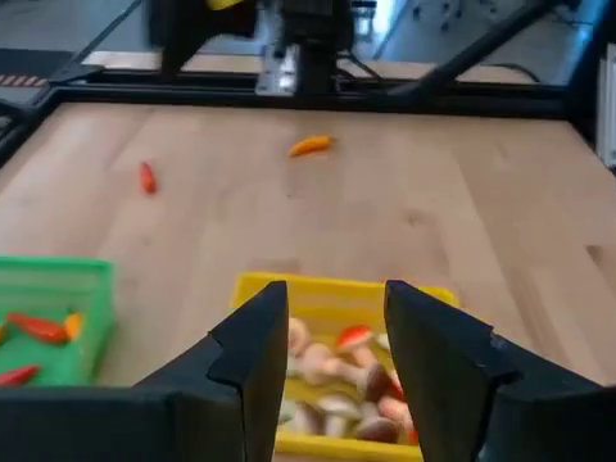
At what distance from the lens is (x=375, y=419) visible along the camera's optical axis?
25.8 cm

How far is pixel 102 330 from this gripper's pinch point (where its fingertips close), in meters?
0.253

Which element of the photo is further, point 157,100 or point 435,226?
point 157,100

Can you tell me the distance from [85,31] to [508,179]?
335.1cm

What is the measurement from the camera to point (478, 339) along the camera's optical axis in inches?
2.86

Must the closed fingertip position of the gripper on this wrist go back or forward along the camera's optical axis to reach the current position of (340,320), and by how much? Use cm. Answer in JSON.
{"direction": "forward", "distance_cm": 20.2}

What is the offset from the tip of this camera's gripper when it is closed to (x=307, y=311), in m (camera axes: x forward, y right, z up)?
(0.199, -0.008, -0.039)

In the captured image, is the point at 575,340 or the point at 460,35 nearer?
the point at 575,340

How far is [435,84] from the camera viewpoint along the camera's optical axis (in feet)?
1.849

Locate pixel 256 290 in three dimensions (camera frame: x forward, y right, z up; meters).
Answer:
(0.296, -0.037, -0.043)

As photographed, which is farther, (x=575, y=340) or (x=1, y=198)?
(x=1, y=198)

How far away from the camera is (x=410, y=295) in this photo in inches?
3.75

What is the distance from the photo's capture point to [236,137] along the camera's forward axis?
1.736 feet

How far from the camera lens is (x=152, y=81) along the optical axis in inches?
24.04

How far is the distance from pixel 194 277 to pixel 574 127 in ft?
1.798

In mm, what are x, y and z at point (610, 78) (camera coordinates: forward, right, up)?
(526, 378, 191)

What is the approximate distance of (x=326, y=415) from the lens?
0.856 ft

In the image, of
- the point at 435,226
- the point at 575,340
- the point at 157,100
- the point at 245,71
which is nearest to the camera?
the point at 575,340

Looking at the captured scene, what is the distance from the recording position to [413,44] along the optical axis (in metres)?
3.049

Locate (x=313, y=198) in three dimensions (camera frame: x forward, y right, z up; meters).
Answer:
(0.448, 0.006, 0.035)

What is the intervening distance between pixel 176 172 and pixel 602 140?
1.727 ft

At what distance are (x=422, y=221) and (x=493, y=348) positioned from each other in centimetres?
37.2

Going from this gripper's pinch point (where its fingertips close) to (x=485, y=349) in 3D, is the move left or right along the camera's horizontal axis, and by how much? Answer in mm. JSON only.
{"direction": "right", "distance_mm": 22}

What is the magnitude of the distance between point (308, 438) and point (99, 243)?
0.279m

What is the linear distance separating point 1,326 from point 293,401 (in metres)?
0.234

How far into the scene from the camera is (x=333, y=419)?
25.8 cm

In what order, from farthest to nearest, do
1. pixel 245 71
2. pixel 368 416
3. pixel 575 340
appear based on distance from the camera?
pixel 245 71 > pixel 575 340 > pixel 368 416
